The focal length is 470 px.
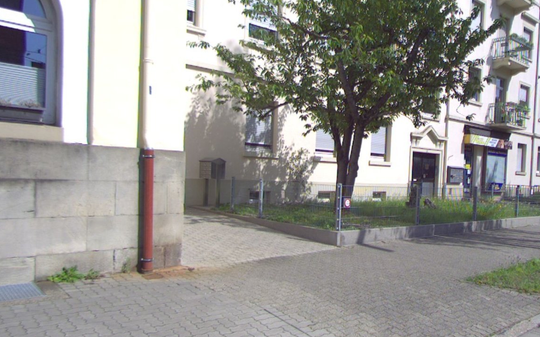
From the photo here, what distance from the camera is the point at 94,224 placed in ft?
19.4

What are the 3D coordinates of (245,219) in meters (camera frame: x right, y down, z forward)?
(-0.55, 1.14, 10.96)

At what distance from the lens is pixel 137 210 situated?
244 inches

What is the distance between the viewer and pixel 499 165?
23384 millimetres

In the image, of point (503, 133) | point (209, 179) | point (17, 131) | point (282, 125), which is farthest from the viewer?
point (503, 133)

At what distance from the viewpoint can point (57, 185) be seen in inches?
224

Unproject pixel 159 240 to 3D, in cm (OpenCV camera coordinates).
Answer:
(-145, 93, 639)

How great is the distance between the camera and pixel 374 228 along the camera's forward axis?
29.8ft

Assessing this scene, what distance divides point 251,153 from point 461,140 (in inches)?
470

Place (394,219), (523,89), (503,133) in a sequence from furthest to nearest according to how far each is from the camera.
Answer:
(523,89) > (503,133) > (394,219)

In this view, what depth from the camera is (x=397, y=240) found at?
30.3 feet

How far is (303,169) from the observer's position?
619 inches

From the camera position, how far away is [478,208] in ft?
42.3

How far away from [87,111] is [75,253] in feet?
5.42

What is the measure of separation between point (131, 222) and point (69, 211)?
0.73 m

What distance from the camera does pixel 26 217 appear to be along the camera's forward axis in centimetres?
550

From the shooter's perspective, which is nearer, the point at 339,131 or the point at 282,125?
the point at 339,131

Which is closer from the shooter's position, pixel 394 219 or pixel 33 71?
pixel 33 71

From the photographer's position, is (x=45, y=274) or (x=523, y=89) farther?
(x=523, y=89)

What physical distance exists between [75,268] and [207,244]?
2638mm

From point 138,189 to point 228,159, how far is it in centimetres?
792

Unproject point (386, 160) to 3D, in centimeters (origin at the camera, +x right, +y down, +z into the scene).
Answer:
(467, -32, 1818)

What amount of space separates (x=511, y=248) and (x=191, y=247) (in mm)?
6295
